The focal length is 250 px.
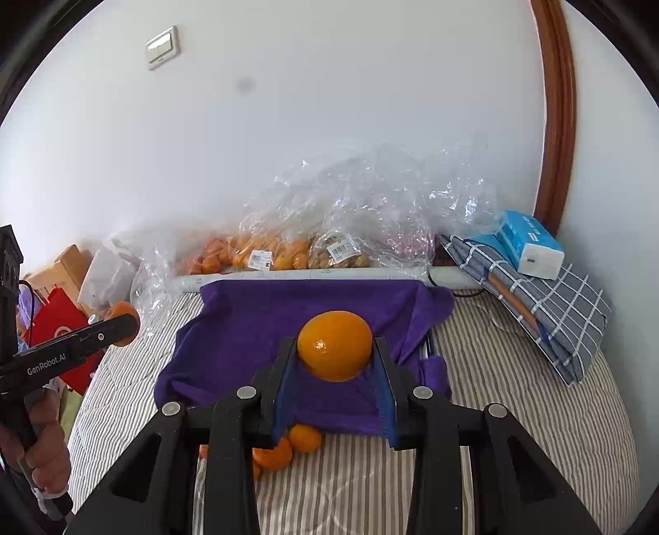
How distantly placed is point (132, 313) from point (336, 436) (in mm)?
230

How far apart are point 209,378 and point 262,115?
1.486ft

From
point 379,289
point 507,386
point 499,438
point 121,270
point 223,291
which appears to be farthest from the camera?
point 121,270

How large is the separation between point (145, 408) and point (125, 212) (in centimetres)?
56.1

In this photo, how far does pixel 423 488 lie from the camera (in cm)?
4.0

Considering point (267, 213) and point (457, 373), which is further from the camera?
point (267, 213)

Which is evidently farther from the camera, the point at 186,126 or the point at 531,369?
the point at 186,126

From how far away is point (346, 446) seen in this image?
222mm

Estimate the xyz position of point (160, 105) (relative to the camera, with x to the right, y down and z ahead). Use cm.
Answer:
(-37.3, -37.8, 35.9)

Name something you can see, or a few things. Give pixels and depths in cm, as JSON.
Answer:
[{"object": "smooth yellow-orange fruit", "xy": [335, 346], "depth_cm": 10.5}, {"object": "purple towel", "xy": [264, 329], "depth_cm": 35.8}, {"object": "blue tissue pack", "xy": [529, 242], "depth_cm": 30.0}, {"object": "white tube", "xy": [313, 275], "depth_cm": 39.8}, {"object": "checked cloth", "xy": [548, 305], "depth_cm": 25.0}]

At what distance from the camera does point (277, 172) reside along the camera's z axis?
0.461m

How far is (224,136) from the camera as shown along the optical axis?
419 mm

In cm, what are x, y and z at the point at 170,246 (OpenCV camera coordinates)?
(-30.5, -6.1, 40.6)

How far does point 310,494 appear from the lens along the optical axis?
0.597ft

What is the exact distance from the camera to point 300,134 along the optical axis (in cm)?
41.6

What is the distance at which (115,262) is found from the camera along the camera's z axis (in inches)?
19.19

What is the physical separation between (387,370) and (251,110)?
1.623ft

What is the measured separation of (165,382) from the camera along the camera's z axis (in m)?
0.249
